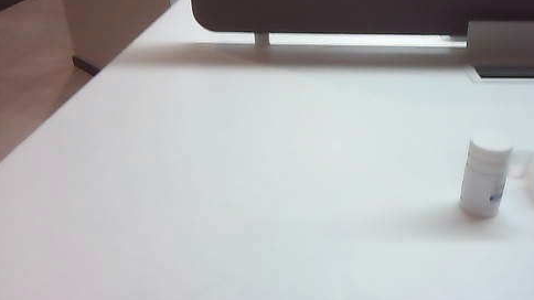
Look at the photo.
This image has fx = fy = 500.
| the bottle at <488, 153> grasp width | 1.2 in |
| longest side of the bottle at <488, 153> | 2.7 in |
